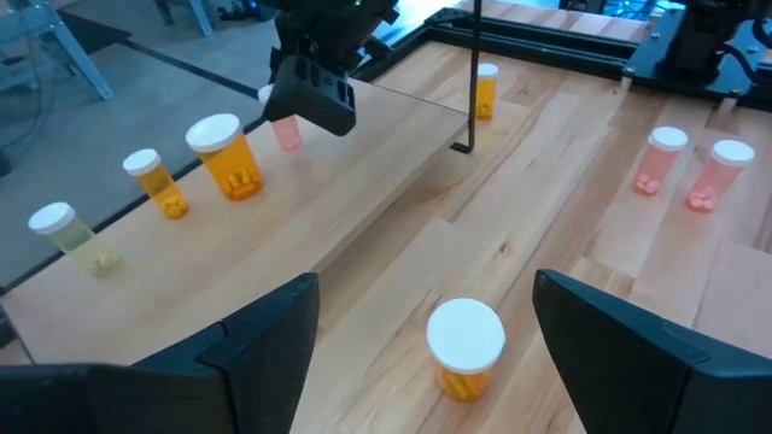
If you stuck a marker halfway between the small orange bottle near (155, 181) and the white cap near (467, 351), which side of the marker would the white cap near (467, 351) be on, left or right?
right

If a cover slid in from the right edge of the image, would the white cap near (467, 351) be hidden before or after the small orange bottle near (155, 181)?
before

